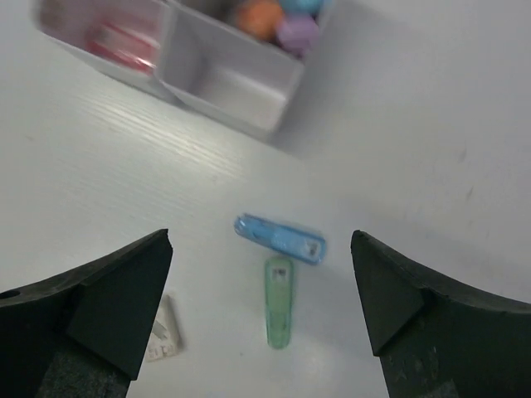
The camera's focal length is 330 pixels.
Seen from the wrist camera, the translucent blue marker seen at (280, 239) is offset from the fingertips by 1.2 cm to the right.
Taken left-right from the claw, the pale green marker seen at (279, 300) is located 1.1 cm to the right.
The sideways correction needed to align the end effector with the small white eraser seen at (163, 332) is 9.3 cm to the left.
In the pointing direction, the distance still to close between the jaws and the small white eraser seen at (163, 332) is 1.3 cm.
